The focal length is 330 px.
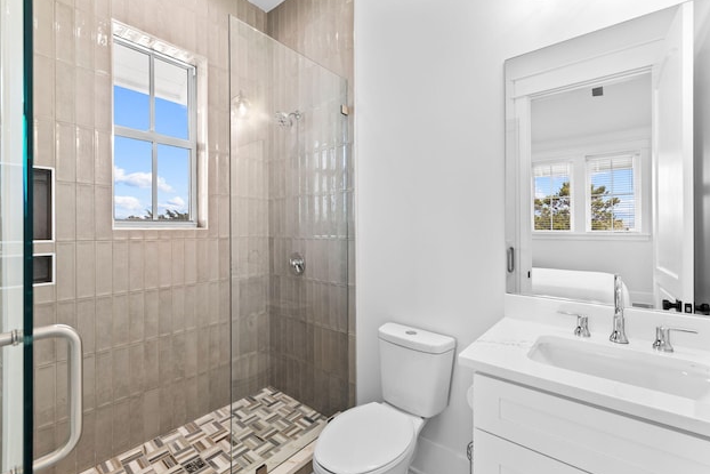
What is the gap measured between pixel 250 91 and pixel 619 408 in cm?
169

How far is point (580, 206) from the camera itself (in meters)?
1.26

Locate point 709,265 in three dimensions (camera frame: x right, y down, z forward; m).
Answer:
(1.12, 0.09, 1.04)

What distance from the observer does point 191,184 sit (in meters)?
2.19

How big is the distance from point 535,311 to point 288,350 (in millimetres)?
1187

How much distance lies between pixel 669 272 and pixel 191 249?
7.56ft

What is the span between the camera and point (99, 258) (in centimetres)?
172

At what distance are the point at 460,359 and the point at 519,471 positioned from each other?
12.6 inches

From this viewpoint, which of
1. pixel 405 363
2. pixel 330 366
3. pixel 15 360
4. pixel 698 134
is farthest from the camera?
pixel 330 366

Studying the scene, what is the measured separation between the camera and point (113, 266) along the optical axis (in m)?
1.77

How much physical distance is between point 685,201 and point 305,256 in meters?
1.53

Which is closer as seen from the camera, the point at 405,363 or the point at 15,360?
the point at 15,360

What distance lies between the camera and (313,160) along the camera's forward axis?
5.96 ft

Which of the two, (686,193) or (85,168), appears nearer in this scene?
(686,193)

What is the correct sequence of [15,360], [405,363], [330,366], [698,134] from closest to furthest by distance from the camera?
1. [15,360]
2. [698,134]
3. [405,363]
4. [330,366]

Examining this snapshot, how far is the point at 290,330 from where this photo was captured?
1731mm

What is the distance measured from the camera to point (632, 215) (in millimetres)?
1152

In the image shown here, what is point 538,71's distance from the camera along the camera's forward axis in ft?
4.36

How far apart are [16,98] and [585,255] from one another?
62.6 inches

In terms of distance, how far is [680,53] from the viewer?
3.47ft

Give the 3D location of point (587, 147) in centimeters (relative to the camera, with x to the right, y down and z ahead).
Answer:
(87, -33, 124)

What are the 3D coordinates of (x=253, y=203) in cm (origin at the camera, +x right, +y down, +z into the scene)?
(-48, -16, 157)

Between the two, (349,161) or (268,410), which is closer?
(268,410)
